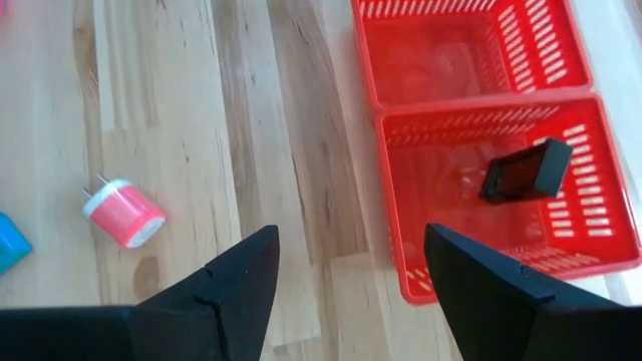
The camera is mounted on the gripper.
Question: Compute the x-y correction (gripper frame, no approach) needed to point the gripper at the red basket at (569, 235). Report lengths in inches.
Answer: right by 6.5 in; down by 2.5 in

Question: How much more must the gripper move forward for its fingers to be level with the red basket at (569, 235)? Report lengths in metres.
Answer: 0.109 m

